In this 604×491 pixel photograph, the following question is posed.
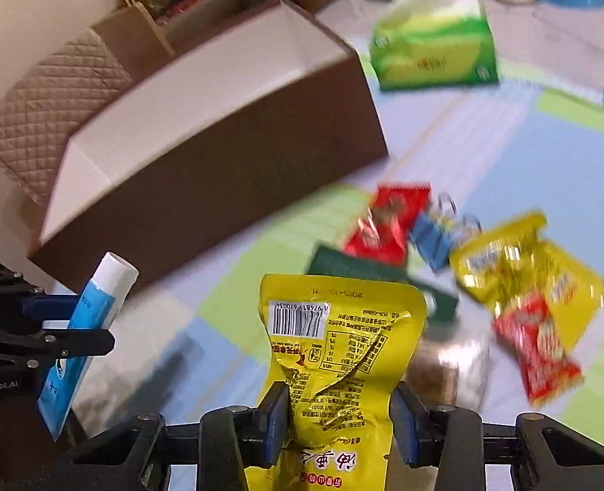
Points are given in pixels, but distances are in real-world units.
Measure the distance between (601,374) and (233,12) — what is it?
1592 mm

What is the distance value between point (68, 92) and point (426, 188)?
3.242 feet

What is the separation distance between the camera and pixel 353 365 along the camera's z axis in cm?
13.2

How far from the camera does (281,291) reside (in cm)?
14.8

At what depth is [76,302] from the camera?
25.3 cm

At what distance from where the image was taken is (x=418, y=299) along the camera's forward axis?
0.128m

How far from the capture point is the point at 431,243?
285 mm

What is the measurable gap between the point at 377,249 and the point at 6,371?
25.9cm

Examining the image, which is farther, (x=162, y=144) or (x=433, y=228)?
(x=162, y=144)

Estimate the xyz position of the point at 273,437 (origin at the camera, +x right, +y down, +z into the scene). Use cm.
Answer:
(-0.8, 4.8, 9.4)

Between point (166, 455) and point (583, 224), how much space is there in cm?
31.1

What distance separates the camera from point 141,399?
1.046 feet

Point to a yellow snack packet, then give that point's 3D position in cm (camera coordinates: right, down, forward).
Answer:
(335, 353), at (1.1, 3.7, 13.5)

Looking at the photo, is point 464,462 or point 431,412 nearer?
point 464,462

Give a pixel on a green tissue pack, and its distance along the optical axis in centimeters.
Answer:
(435,50), 36.0 centimeters

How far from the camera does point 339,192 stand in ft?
1.189

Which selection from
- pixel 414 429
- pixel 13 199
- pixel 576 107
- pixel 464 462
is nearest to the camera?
pixel 464 462

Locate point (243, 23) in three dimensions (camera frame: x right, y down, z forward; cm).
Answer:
(-7.9, -28.4, 45.0)

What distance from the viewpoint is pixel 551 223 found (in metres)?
0.265
